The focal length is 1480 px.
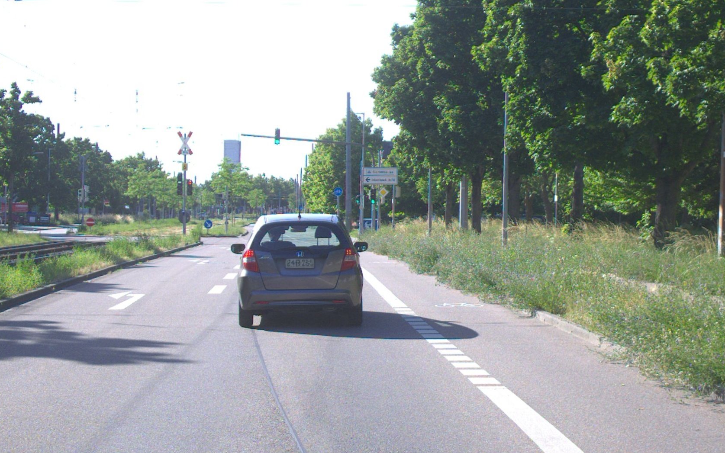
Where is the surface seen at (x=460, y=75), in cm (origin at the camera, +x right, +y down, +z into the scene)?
(382, -586, 5800)

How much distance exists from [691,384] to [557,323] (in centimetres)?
816

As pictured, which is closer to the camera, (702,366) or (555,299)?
(702,366)

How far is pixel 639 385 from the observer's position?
1318 centimetres

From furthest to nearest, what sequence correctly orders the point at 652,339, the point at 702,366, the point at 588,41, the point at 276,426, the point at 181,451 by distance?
1. the point at 588,41
2. the point at 652,339
3. the point at 702,366
4. the point at 276,426
5. the point at 181,451

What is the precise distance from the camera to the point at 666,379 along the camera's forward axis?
13052 mm

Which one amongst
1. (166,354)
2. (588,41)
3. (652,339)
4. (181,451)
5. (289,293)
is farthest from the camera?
(588,41)

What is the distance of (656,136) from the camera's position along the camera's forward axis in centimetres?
3357

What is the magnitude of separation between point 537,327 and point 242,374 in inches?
249

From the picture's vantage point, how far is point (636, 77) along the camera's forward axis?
31452 mm

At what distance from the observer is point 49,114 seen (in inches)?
2989

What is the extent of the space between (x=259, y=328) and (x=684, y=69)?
10883 millimetres

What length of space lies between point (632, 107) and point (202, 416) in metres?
21.9

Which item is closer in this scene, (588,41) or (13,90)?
(588,41)

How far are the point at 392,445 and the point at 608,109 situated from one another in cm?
3056

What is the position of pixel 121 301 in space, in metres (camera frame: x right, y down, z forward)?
(-4.01, 1.24, 24.76)

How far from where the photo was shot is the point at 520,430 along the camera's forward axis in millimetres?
10551

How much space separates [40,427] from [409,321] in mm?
10529

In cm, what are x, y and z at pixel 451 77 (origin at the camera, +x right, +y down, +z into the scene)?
(348, -583, 5828)

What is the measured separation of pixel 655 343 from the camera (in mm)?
12836

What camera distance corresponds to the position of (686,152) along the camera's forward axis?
35.3 metres

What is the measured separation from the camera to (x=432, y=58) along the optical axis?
60.8m

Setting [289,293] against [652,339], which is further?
[289,293]
